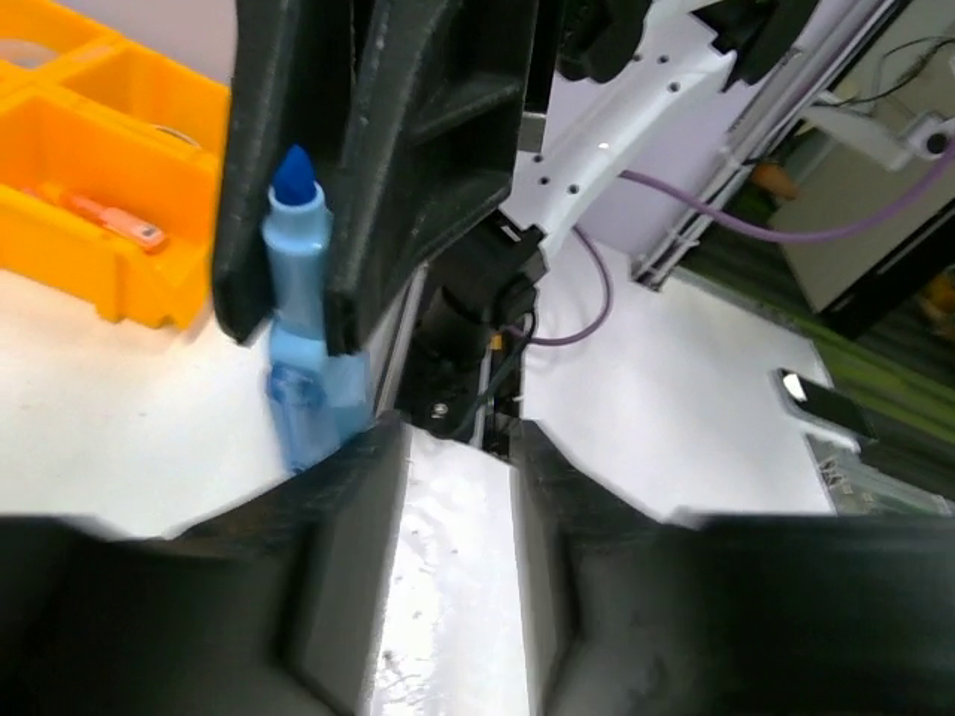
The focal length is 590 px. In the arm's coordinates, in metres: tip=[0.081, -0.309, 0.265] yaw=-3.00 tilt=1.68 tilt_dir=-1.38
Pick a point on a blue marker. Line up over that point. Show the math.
Blue marker: at (320, 403)
Spot straight below the gripper: (277, 704)
Error right in the picture ≈ -0.035 m (measured parallel to the ground, though from here the point appears right of the landing spot)
Error up in the picture ≈ -0.027 m (measured parallel to the ground, though from here the point appears above the landing spot)
Picture right, in the arm's axes = (cos(yaw), sin(yaw)) = (cos(-3.00), sin(-3.00)) = (-0.990, -0.141)
Picture up, in the arm's axes = (-sin(yaw), cos(yaw)) = (0.141, -0.990)
Move = error right × picture right + error up × picture up = -0.035 × (-0.990, -0.141) + (-0.027) × (0.141, -0.990) = (0.031, 0.032) m
New position = tip + move = (0.081, -0.309) + (0.031, 0.032) = (0.112, -0.277) m
Length of the move = √(0.031² + 0.032²) = 0.045 m
Lined up to begin with (within 0.02 m)? 0.045 ≥ 0.02, so no
